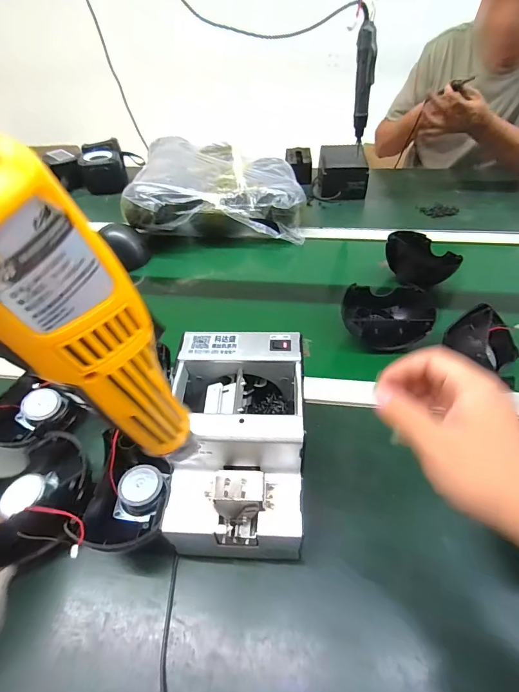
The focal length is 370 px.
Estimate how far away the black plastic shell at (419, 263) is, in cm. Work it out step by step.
Edge pixels: (385, 259), (463, 259)
Physical size across the view ≈ 13.9 cm
Apparent size = 463 - 385 = 78 px
Distance = focal length * physical size / apparent size = 370 * 13.9 / 78 = 65.9 cm
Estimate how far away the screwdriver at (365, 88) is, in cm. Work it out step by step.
Edge pixels: (365, 18), (360, 143)
Physical size across the view ≈ 27.0 cm
Apparent size = sqrt((365 - 360)^2 + (143 - 18)^2) = 125 px
Distance = focal length * physical size / apparent size = 370 * 27.0 / 125 = 79.9 cm
